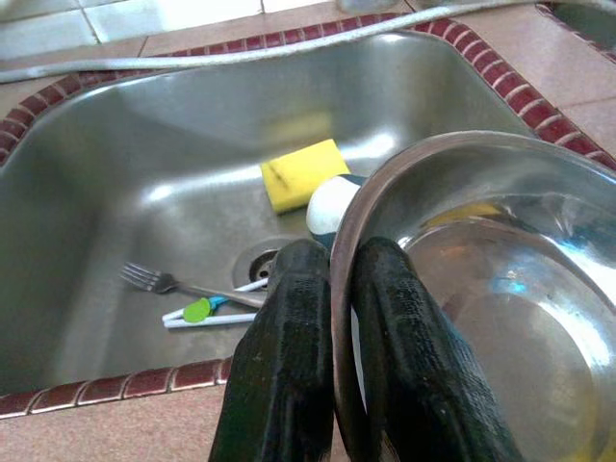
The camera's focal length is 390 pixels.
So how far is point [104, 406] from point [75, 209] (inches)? 11.5 inches.
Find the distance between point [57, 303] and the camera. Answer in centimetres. 33.2 centimetres.
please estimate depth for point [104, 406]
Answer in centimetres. 15.4 centimetres.
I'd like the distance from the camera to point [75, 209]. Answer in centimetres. 38.5 centimetres.
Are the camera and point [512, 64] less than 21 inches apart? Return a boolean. True
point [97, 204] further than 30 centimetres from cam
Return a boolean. True
